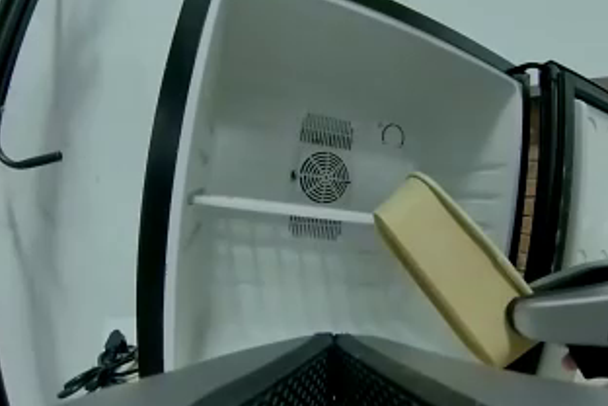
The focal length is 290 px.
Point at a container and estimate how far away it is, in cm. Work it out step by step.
Location: (455, 272)
Edges: (427, 296), (491, 244)
Apparent size = sqrt((491 - 427)^2 + (296 - 244)^2) = 82 px
Actual size: about 5.4 cm
Distance from the camera = focal length * actual size / apparent size = 290 * 5.4 / 82 = 19.1 cm
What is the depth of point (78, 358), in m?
0.452
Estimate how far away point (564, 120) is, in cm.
28.9
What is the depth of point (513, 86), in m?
0.332
